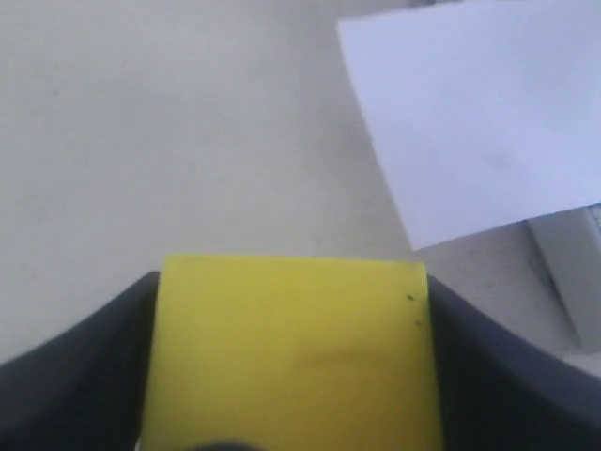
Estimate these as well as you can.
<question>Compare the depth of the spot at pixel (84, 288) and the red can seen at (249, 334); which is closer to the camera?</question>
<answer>red can not visible</answer>
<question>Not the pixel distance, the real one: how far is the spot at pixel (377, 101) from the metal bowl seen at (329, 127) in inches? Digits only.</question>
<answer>no metal bowl in this image</answer>
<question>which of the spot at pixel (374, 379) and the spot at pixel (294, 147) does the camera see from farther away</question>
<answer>spot at pixel (294, 147)</answer>
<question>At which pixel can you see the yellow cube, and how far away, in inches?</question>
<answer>(292, 349), 3.8 inches</answer>
